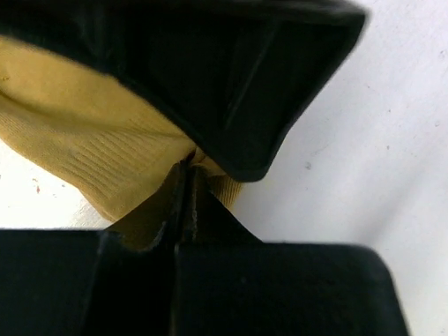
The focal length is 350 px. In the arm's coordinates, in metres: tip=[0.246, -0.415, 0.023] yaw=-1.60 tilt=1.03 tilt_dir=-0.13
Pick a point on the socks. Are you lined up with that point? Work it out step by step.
Socks: at (57, 117)
Where the gripper would land if lowered vertically: (187, 174)
Offset right in the image ≈ -0.059 m
Offset up in the image ≈ 0.023 m
Image right, in the arm's axes = (cos(yaw), sin(yaw)) = (cos(-1.60), sin(-1.60)) = (-0.029, -1.000)
Image up, in the arm's axes = (-sin(yaw), cos(yaw)) = (1.000, -0.029)
Move = offset right × image right + offset up × image up = -0.059 × (-0.029, -1.000) + 0.023 × (1.000, -0.029) = (0.025, 0.058) m
Goal = tip + move = (0.246, -0.415) + (0.025, 0.058) = (0.271, -0.357) m
Length of the move = √(0.025² + 0.058²) = 0.063 m
Lined up (within 0.02 m)? 0.063 ≥ 0.02, so no
